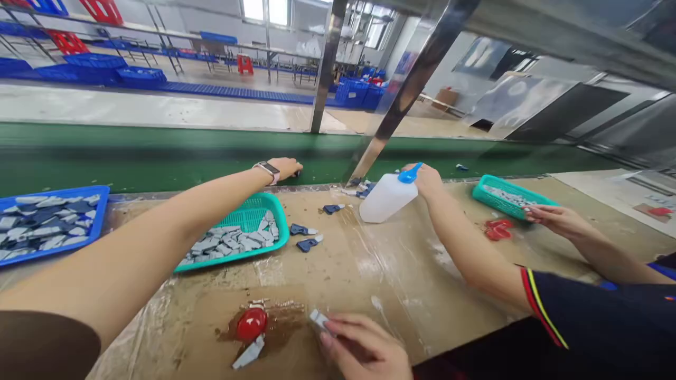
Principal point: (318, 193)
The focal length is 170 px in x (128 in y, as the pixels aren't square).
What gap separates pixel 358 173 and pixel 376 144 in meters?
0.181

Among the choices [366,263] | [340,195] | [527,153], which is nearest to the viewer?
[366,263]

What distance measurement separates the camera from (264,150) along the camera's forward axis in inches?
25.45

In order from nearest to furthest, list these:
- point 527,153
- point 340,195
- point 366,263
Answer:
point 366,263 → point 340,195 → point 527,153

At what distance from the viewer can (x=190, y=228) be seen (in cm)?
18.6

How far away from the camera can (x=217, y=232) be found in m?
0.305

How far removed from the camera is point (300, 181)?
18.66 inches

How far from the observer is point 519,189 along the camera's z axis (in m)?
0.581

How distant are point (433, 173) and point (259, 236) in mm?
442

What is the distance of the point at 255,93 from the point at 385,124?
3.916 m

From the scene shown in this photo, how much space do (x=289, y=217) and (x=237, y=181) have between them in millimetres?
154

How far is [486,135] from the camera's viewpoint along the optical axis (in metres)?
1.187

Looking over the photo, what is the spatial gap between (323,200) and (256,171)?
184 millimetres

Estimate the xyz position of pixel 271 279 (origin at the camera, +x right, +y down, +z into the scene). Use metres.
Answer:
(-0.078, 0.189, 0.280)

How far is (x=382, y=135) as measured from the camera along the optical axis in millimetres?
311

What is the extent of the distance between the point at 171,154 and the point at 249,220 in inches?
18.40

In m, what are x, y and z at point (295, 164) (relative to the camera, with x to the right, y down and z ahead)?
(-0.060, -0.097, 0.435)

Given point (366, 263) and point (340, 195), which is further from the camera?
point (340, 195)

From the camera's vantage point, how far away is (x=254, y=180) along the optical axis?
30.3 cm

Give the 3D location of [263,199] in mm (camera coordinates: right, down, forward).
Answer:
(-116, 19, 355)

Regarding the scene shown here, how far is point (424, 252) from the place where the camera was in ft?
1.208
